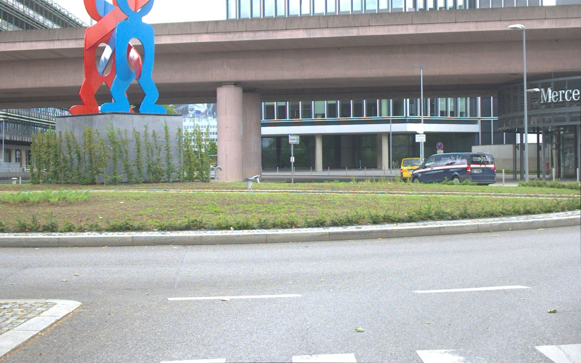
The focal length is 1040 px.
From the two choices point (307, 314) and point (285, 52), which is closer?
point (307, 314)

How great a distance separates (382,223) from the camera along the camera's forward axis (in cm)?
2146

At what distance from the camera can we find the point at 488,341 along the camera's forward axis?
29.3 ft

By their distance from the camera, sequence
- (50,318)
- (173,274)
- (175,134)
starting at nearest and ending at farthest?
(50,318)
(173,274)
(175,134)

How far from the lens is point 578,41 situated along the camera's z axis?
72990 mm

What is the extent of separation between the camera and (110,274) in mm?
14624

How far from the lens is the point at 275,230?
2034cm

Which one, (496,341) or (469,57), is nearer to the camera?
(496,341)

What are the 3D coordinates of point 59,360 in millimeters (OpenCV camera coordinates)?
(-1751, 1390, 7927)

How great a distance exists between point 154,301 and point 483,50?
216 ft

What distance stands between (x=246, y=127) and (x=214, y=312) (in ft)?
228

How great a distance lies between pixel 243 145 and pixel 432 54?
15933 millimetres

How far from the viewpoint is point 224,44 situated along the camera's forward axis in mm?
76883

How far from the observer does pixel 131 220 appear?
19.9m

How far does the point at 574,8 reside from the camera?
69104 millimetres

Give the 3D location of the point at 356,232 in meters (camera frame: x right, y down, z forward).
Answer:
(1.27, 1.02, 19.51)

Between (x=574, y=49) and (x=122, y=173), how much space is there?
47.6 metres

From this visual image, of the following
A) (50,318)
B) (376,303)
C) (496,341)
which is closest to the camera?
(496,341)

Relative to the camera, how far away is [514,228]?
69.7 feet

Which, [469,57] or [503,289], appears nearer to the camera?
[503,289]

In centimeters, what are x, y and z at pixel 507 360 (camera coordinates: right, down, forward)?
(168, 139, 797)

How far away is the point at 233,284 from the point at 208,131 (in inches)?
923

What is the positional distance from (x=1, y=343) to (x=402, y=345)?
10.9 ft
